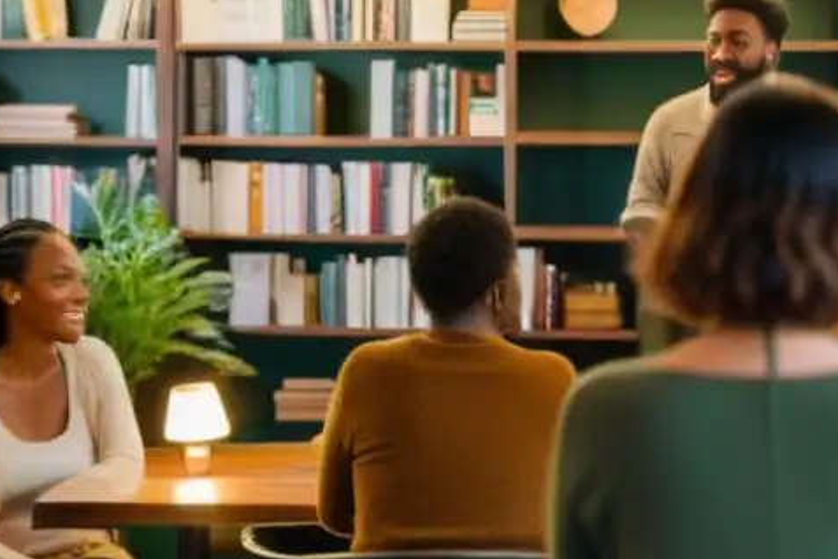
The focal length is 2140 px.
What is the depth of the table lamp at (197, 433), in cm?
446.5
